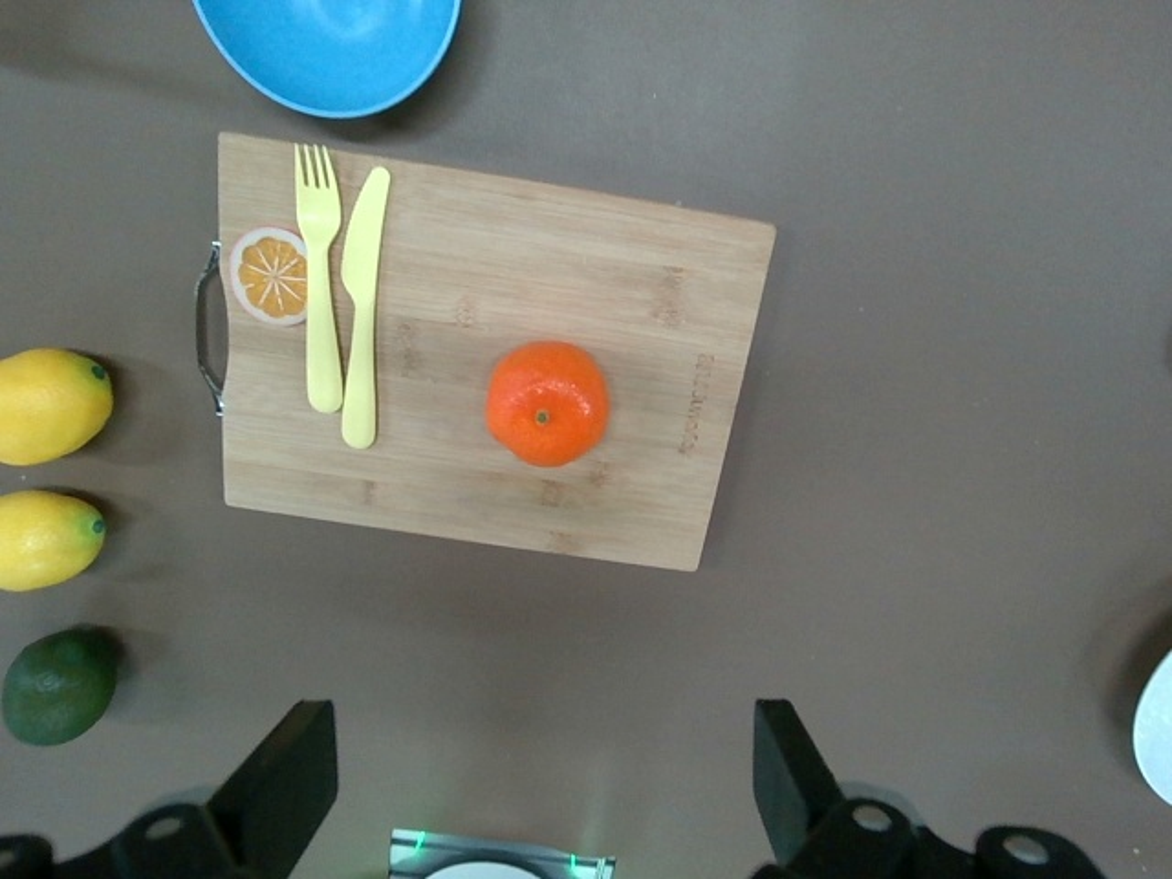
Can I get the width of the orange? Round it.
The orange: about 7 cm.
